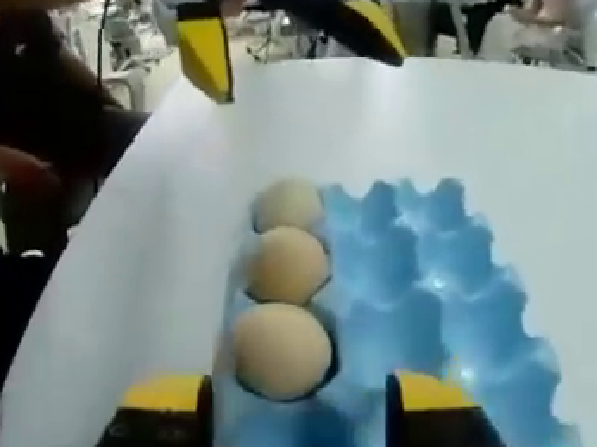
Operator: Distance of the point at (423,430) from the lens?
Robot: Roughly 7.2 centimetres.
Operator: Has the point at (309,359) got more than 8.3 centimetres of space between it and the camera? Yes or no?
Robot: Yes.
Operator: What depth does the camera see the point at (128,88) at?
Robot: The camera is 103.8 centimetres from the point at (128,88).
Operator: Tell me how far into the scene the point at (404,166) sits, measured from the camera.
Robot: 29.8 centimetres from the camera.
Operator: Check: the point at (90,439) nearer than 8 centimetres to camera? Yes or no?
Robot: No.
